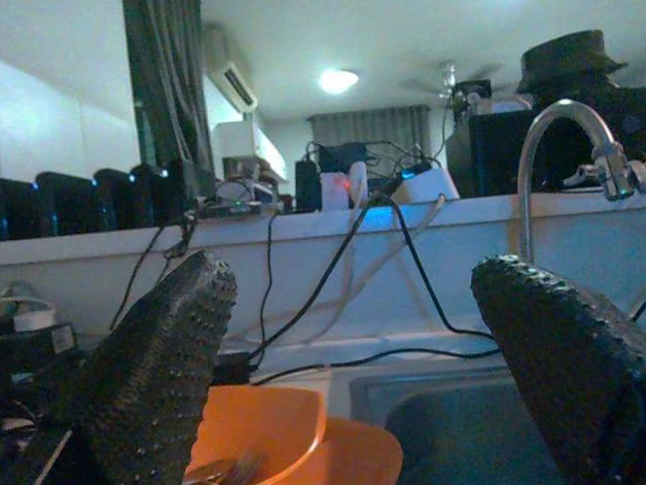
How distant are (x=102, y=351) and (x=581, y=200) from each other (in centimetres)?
65.9

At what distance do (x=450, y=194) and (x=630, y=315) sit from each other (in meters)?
0.329

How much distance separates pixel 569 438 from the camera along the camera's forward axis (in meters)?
0.068

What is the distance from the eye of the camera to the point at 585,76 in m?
0.720

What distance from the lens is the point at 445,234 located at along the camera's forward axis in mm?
606

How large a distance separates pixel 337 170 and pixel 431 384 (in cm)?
34.6

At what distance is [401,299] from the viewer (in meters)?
0.622

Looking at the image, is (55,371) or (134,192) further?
(134,192)

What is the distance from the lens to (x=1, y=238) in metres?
0.687

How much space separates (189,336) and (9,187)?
800 mm

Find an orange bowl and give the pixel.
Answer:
[263, 428]

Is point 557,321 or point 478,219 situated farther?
point 478,219

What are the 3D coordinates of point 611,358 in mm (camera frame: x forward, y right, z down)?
(60, 42, 17)

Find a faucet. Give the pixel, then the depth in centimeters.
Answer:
(526, 182), 55.1 centimeters

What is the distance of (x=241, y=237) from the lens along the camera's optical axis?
61.1 cm

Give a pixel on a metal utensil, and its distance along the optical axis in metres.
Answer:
(225, 471), 0.351 metres

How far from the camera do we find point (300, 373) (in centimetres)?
61.0

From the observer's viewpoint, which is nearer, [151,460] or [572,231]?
[151,460]

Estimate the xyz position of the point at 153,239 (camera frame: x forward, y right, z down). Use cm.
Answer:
(62.0, -25.2, -0.4)

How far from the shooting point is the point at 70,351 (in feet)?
2.007
